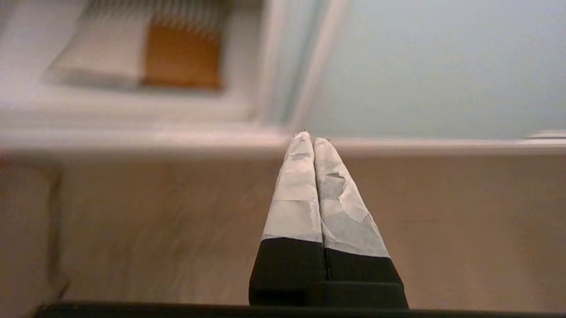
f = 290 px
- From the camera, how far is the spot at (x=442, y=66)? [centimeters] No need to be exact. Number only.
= 61
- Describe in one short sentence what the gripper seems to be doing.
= The gripper is closed and holding nothing, and no clear task can be made out.
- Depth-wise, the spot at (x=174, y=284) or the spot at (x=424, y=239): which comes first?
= spot at (x=174, y=284)
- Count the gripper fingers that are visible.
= There are two gripper fingers.
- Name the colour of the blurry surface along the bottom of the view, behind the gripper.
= Brown or tan
